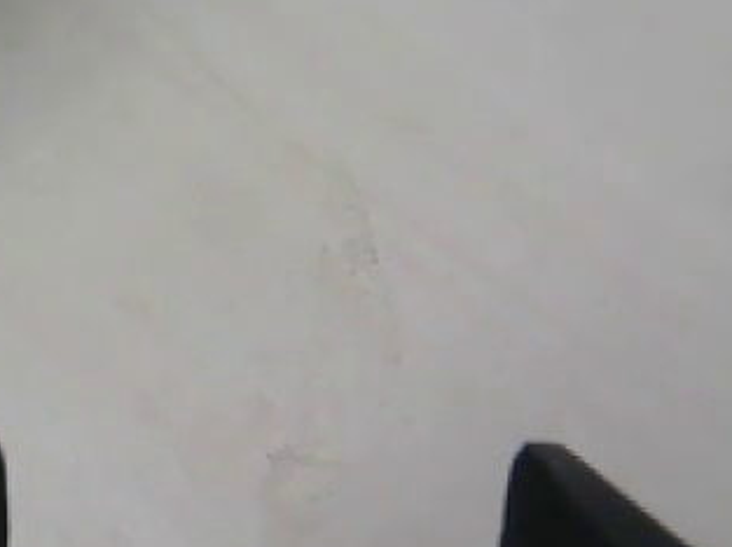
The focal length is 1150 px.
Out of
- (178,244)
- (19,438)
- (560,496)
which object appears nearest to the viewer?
(560,496)

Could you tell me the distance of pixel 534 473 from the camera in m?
0.113

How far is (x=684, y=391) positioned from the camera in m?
0.313

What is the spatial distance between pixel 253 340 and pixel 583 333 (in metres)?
0.087

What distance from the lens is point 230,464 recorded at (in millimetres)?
280

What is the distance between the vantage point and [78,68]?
0.310m

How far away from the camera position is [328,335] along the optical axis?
298mm

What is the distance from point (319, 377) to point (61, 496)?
0.070 m

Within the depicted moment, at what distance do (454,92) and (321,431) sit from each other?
0.108m

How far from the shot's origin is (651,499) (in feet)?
0.985

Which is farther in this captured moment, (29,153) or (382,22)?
(382,22)

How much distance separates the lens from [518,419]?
0.300 m

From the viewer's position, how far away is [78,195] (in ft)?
0.974

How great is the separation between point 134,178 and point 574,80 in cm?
13.2

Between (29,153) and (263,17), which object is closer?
(29,153)

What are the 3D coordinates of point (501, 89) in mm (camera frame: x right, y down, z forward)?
(39, -53, 337)

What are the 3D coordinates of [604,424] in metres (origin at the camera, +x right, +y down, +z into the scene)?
(0.060, 0.038, 0.305)

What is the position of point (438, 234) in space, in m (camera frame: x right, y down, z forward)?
(0.019, -0.010, 0.315)

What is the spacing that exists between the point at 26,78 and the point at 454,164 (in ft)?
0.396

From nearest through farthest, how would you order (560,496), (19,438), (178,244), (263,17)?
(560,496)
(19,438)
(178,244)
(263,17)

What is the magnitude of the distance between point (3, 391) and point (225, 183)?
80 mm

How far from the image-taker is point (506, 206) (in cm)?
32.3

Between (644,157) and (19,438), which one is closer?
(19,438)
